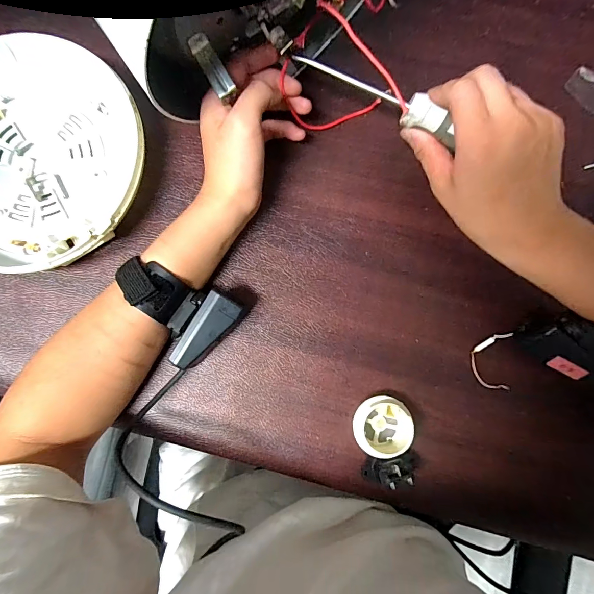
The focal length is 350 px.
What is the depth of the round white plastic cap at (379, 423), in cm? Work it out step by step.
Opposite edges: (383, 395), (383, 459)
Physical size ≈ 5.3 cm
Size in the image = 459 − 395 = 64 px
Distance = focal length × physical size / size in the image = 350 × 5.3 / 64 = 29.0 cm
